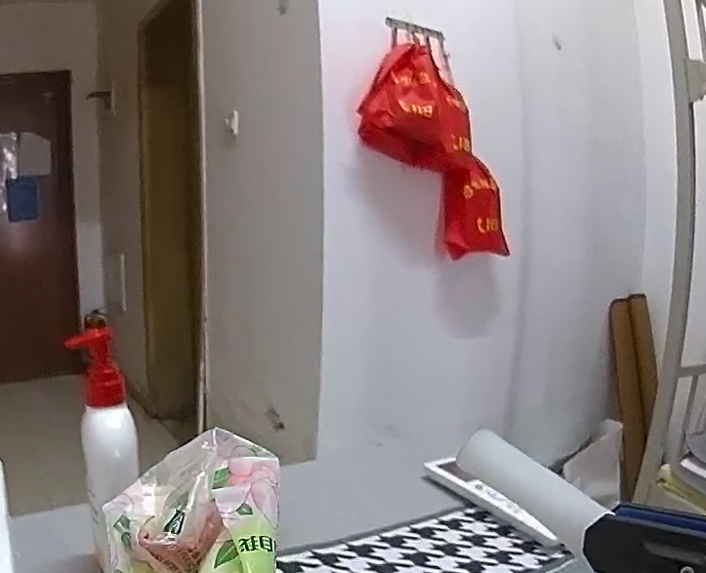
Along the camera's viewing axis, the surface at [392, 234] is 1.6m out.
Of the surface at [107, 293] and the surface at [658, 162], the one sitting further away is the surface at [107, 293].
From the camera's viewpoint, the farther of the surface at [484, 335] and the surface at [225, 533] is the surface at [484, 335].
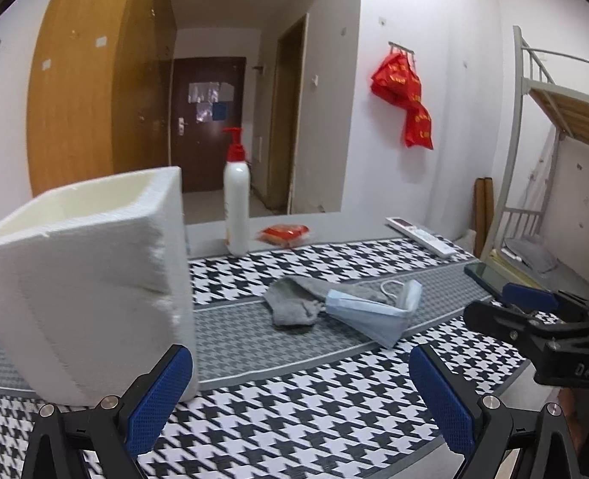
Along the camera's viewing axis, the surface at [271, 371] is 0.2m out.
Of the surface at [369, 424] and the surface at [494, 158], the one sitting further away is the surface at [494, 158].
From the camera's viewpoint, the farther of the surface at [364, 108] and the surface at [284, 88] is the surface at [284, 88].
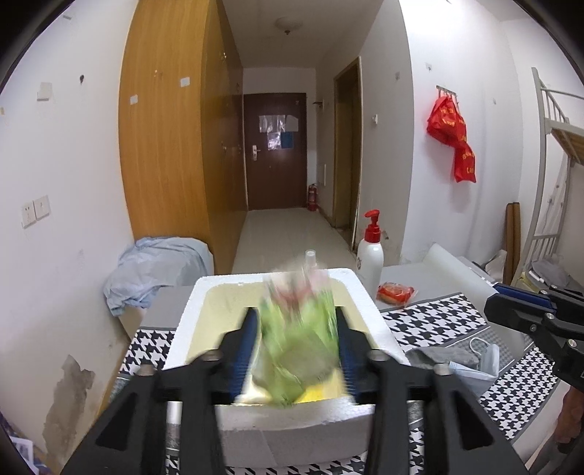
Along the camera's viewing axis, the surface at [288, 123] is 3.3m out.
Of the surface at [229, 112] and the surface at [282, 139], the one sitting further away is the surface at [282, 139].
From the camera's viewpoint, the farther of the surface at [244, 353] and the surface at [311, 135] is the surface at [311, 135].
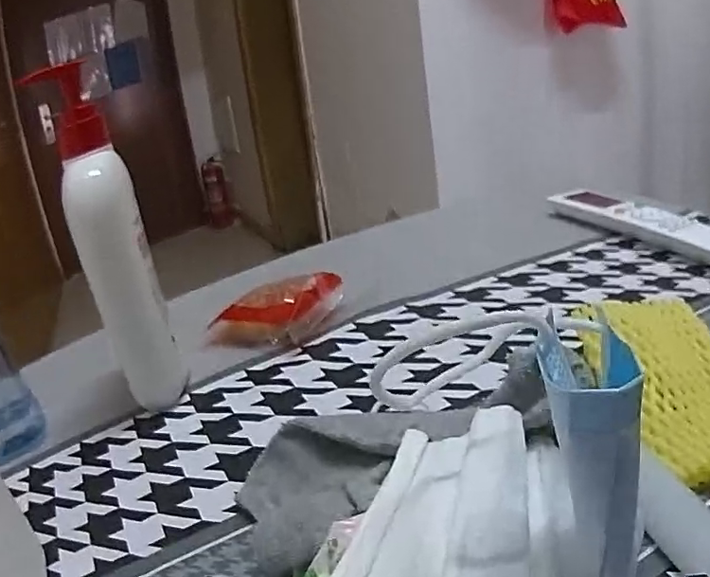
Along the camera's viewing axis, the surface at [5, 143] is 2.6m out.
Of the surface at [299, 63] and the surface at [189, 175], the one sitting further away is the surface at [189, 175].
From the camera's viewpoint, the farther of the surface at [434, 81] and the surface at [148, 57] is the surface at [148, 57].
